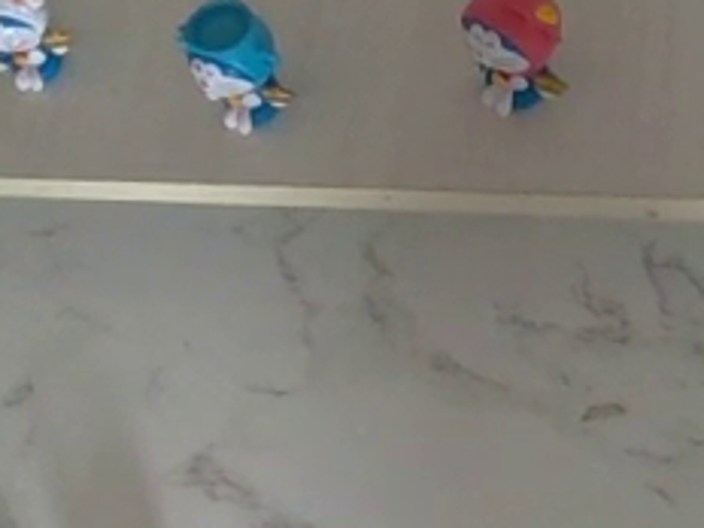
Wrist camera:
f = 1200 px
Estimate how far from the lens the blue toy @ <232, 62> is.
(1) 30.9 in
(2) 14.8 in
(2)
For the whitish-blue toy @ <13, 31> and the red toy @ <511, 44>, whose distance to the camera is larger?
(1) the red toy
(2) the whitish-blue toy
(2)
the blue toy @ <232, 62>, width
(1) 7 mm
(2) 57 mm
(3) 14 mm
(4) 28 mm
(4)
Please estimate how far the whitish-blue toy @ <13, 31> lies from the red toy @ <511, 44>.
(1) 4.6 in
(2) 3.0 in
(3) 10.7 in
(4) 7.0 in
(4)
